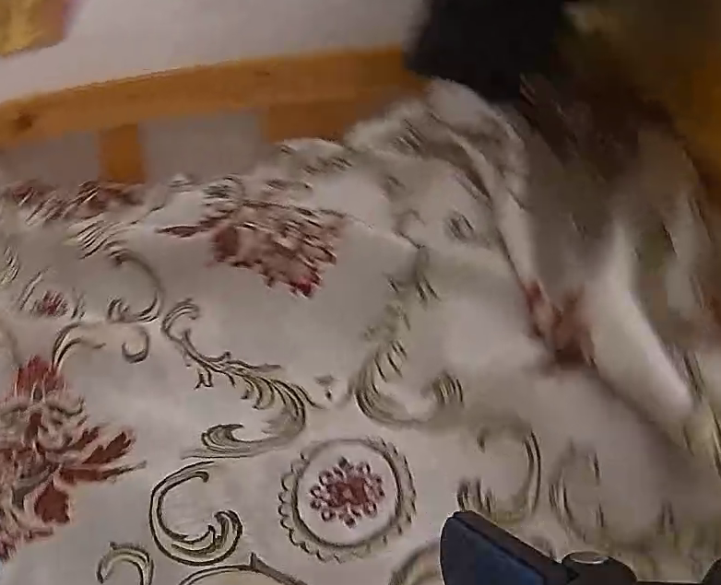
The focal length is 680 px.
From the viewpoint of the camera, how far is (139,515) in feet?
1.036

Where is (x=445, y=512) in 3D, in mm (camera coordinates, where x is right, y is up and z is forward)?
(41, -98, 302)

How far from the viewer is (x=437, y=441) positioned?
0.350m

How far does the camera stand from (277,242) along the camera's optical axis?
0.491 metres

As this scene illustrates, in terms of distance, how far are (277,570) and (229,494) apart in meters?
0.060

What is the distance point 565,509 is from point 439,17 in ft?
1.222

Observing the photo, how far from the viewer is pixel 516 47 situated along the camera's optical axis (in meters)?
0.497

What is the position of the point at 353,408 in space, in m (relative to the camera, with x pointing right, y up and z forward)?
(-0.003, -0.067, 0.399)

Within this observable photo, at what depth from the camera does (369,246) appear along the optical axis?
474 millimetres

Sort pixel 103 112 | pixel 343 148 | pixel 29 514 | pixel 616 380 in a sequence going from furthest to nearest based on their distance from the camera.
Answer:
pixel 103 112, pixel 343 148, pixel 29 514, pixel 616 380

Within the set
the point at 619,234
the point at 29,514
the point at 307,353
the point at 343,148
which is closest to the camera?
the point at 29,514

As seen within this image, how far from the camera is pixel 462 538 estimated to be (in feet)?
0.426

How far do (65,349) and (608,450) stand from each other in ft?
1.189

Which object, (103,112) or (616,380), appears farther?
(103,112)

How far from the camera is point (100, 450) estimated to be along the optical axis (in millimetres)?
387

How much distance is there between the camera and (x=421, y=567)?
267 millimetres

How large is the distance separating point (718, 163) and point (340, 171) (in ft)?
1.102

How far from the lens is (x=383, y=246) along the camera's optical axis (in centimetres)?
46.7

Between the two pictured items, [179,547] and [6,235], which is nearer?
[179,547]

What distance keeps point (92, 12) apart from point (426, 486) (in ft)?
2.376

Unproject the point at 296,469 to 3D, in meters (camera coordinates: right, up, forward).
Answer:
(-0.031, -0.090, 0.344)

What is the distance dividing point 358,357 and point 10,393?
0.807 feet

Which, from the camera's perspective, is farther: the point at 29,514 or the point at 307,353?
the point at 307,353
